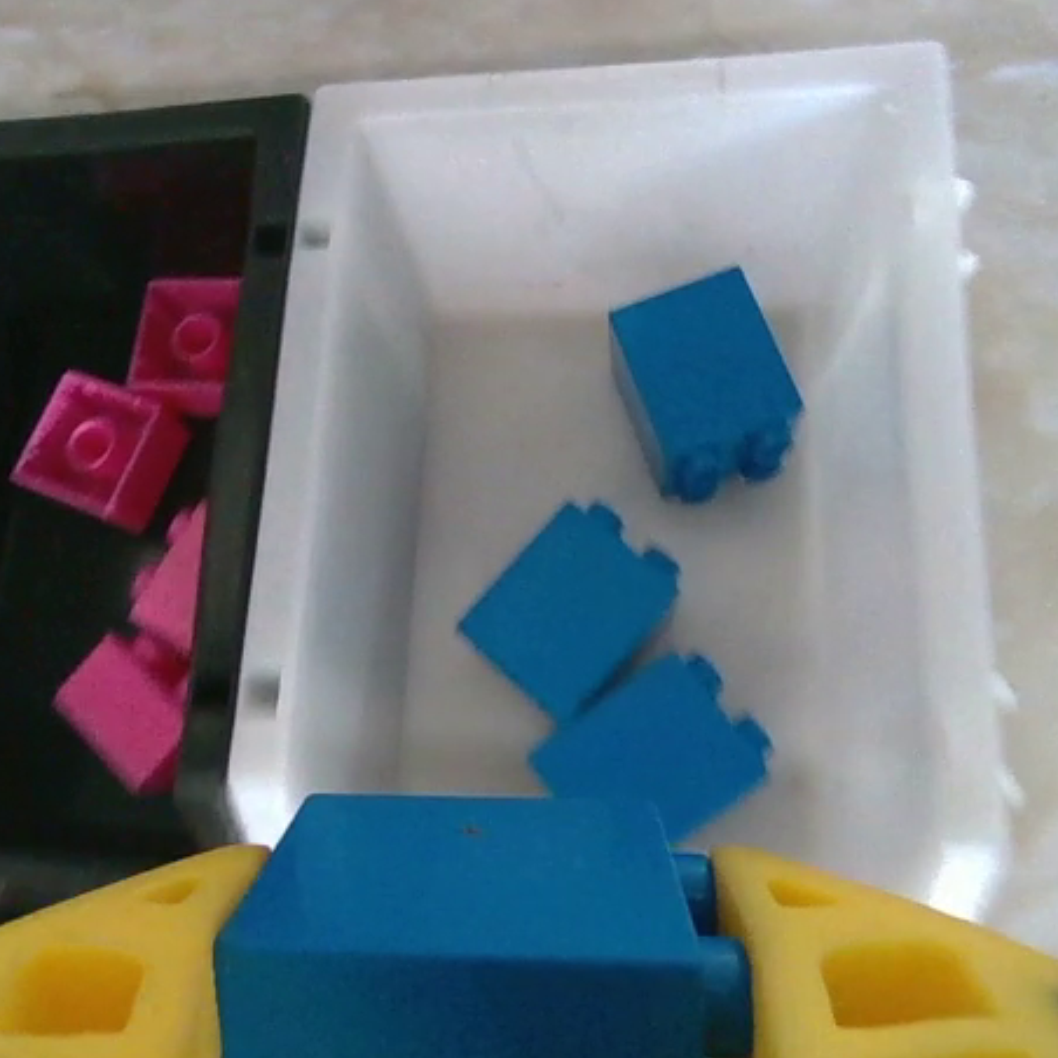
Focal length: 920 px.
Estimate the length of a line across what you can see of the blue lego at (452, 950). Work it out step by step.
True size ≈ 4.0 cm
Edge pixels: (216, 950), (740, 950)
Apparent size = 740 - 216 = 524 px
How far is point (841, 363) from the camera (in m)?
0.198
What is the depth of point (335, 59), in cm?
28.9
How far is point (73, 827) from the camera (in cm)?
23.9
